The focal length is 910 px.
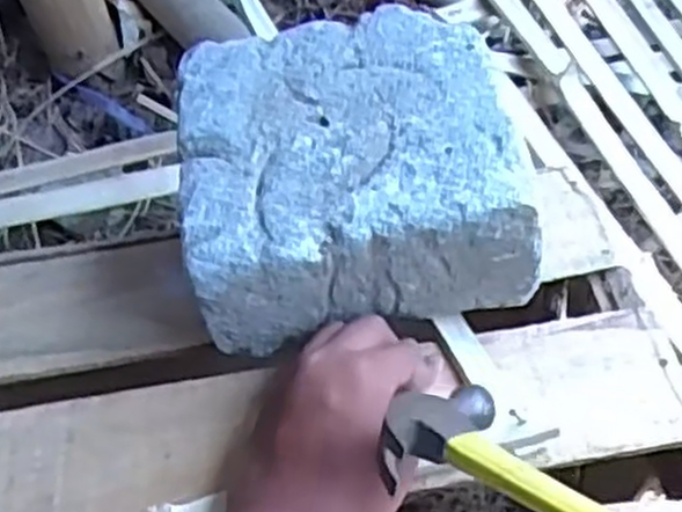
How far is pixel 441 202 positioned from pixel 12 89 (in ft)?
2.717

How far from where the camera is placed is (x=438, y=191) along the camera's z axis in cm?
47.6

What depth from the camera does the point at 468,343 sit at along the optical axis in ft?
1.746

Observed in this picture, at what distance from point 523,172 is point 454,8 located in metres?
0.625

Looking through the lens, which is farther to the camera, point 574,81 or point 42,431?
point 574,81

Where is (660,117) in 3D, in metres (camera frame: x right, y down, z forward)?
(0.353, -0.153, 1.001)

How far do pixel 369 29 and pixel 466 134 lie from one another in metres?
0.117

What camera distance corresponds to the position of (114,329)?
0.563 meters

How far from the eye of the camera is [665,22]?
106.5 centimetres

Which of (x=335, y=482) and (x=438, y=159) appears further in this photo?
(x=438, y=159)

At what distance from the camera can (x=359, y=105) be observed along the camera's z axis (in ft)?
1.737

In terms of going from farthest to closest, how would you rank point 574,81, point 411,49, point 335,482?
1. point 574,81
2. point 411,49
3. point 335,482

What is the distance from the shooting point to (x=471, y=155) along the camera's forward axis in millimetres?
488

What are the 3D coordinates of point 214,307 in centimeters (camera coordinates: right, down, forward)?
(-6.8, 2.8, 49.3)

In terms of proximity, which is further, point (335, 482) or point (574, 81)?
point (574, 81)

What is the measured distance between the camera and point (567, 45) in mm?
1055

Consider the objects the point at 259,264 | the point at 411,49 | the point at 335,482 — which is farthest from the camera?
the point at 411,49

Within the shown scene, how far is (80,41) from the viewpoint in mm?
1084

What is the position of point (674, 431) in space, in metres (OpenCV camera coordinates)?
(0.182, 0.096, 0.489)

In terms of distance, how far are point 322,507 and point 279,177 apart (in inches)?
7.22

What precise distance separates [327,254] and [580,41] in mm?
695

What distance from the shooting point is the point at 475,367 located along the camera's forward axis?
52.3 cm

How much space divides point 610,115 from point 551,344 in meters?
0.550
